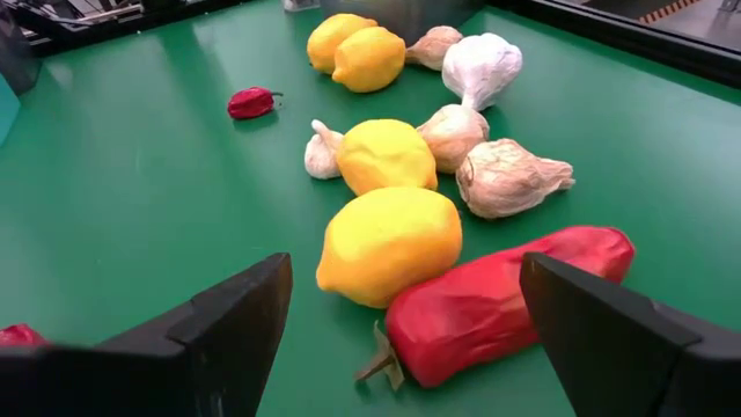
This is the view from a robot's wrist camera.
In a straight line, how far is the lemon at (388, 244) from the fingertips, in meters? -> 0.052
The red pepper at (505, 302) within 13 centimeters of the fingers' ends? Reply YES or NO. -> YES.
